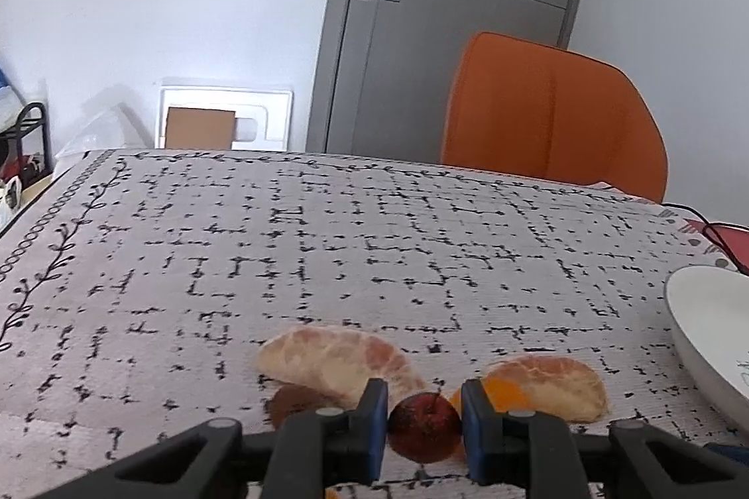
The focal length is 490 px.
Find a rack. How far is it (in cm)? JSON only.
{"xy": [28, 123], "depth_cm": 121.2}
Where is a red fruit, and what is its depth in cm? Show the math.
Position in the image: (423, 425)
Edges: (424, 392), (424, 463)
Size in the image = 463 - 392 = 71 px
Real size ≈ 2.0 cm
Depth = focal length × real size / size in the image = 490 × 2.0 / 71 = 13.8 cm
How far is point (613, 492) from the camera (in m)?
0.09
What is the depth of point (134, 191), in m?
0.35
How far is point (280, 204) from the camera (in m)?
0.38
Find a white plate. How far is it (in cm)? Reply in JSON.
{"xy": [732, 327], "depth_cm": 34.0}
